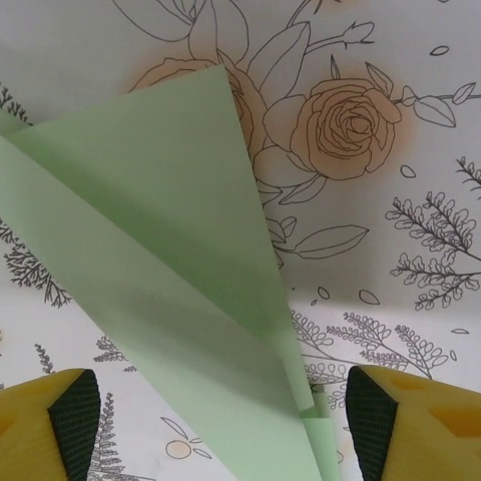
For the jaws to reach the paper plane at (160, 261), they need to travel 17 mm left, 19 mm up and 26 mm forward.
